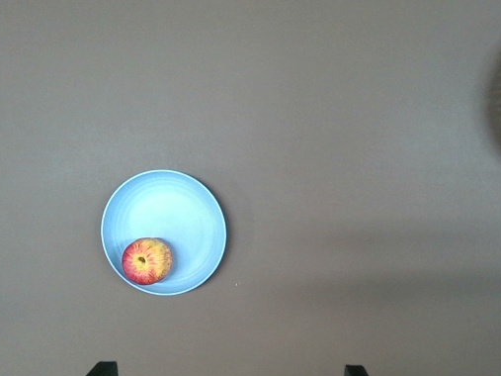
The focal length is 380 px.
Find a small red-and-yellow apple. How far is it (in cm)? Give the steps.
Location: (146, 261)
Endpoints: (122, 261), (172, 261)
Span in the image = 172 - 122 = 50 px
Real span ≈ 7.5 cm
Distance = focal length · real span / span in the image = 380 · 7.5 / 50 = 57.0 cm
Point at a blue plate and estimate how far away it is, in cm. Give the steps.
Location: (166, 205)
Endpoints: (101, 232), (225, 232)
Span in the image = 225 - 101 = 124 px
Real span ≈ 20.0 cm
Distance = focal length · real span / span in the image = 380 · 20.0 / 124 = 61.3 cm
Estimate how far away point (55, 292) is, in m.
0.65
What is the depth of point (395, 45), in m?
0.58
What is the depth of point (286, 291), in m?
0.64
